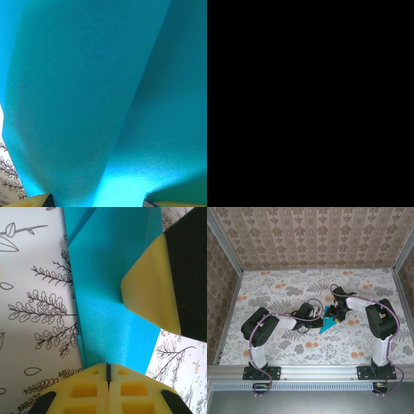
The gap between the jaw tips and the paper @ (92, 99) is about 1.9 inches.
